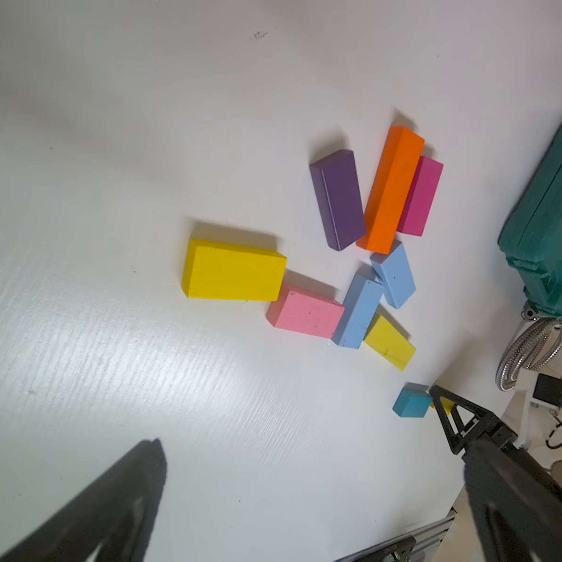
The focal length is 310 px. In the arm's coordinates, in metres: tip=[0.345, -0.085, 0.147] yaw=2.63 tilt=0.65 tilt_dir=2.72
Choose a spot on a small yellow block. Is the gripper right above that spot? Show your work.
Small yellow block: at (230, 272)
Spot straight below the gripper: (185, 294)
Gap right in the picture ≈ 0.024 m
Gap up in the picture ≈ 0.013 m
Picture right, in the arm's axes = (cos(yaw), sin(yaw)) = (cos(2.63), sin(2.63)) = (-0.872, 0.490)
Picture up, in the arm's axes = (-sin(yaw), cos(yaw)) = (-0.490, -0.872)
Move = gap right × picture right + gap up × picture up = 0.024 × (-0.872, 0.490) + 0.013 × (-0.490, -0.872) = (-0.027, 0.000) m
Goal = tip + move = (0.345, -0.085) + (-0.027, 0.000) = (0.318, -0.085) m
Distance to move = √((-0.027)² + 0.000²) = 0.027 m
Lined up (within 0.02 m)? 0.027 ≥ 0.02, so no
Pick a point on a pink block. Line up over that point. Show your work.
Pink block: at (421, 195)
Spot straight below the gripper: (185, 294)
Gap right in the picture ≈ 0.192 m
Gap up in the picture ≈ 0.039 m
Picture right, in the arm's axes = (cos(yaw), sin(yaw)) = (cos(2.63), sin(2.63)) = (-0.872, 0.490)
Picture up, in the arm's axes = (-sin(yaw), cos(yaw)) = (-0.490, -0.872)
Move = gap right × picture right + gap up × picture up = 0.192 × (-0.872, 0.490) + 0.039 × (-0.490, -0.872) = (-0.187, 0.060) m
Goal = tip + move = (0.345, -0.085) + (-0.187, 0.060) = (0.158, -0.025) m
Distance to move = √((-0.187)² + 0.060²) = 0.196 m
Already lined up (within 0.02 m)? 0.196 ≥ 0.02, so no
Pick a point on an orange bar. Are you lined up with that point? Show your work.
Orange bar: at (402, 151)
Spot straight below the gripper: (185, 294)
Gap right in the picture ≈ 0.163 m
Gap up in the picture ≈ 0.073 m
Picture right, in the arm's axes = (cos(yaw), sin(yaw)) = (cos(2.63), sin(2.63)) = (-0.872, 0.490)
Picture up, in the arm's axes = (-sin(yaw), cos(yaw)) = (-0.490, -0.872)
Move = gap right × picture right + gap up × picture up = 0.163 × (-0.872, 0.490) + 0.073 × (-0.490, -0.872) = (-0.178, 0.016) m
Goal = tip + move = (0.345, -0.085) + (-0.178, 0.016) = (0.167, -0.069) m
Distance to move = √((-0.178)² + 0.016²) = 0.179 m
Lined up (within 0.02 m)? 0.179 ≥ 0.02, so no
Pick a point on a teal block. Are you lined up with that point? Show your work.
Teal block: at (411, 404)
Spot straight below the gripper: (185, 294)
Gap right in the picture ≈ 0.231 m
Gap up in the picture ≈ -0.201 m
Picture right, in the arm's axes = (cos(yaw), sin(yaw)) = (cos(2.63), sin(2.63)) = (-0.872, 0.490)
Picture up, in the arm's axes = (-sin(yaw), cos(yaw)) = (-0.490, -0.872)
Move = gap right × picture right + gap up × picture up = 0.231 × (-0.872, 0.490) + (-0.201) × (-0.490, -0.872) = (-0.103, 0.288) m
Goal = tip + move = (0.345, -0.085) + (-0.103, 0.288) = (0.242, 0.203) m
Distance to move = √((-0.103)² + 0.288²) = 0.306 m
Lined up (within 0.02 m)? 0.306 ≥ 0.02, so no
